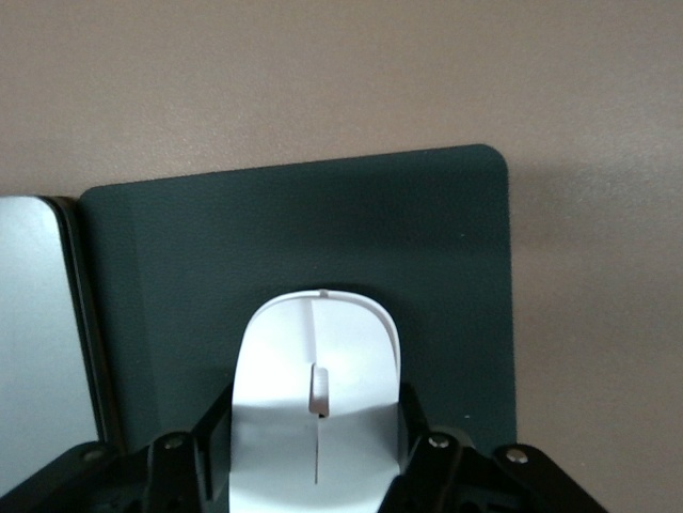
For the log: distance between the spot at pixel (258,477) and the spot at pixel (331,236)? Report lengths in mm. about 87 millimetres
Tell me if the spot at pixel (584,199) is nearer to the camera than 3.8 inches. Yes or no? no
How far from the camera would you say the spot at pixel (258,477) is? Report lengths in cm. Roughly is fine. about 14 centimetres
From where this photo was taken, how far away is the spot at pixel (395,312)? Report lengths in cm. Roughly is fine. about 16 centimetres
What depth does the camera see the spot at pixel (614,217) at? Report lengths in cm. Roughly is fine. about 16 centimetres
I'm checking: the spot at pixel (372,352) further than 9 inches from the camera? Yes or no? no
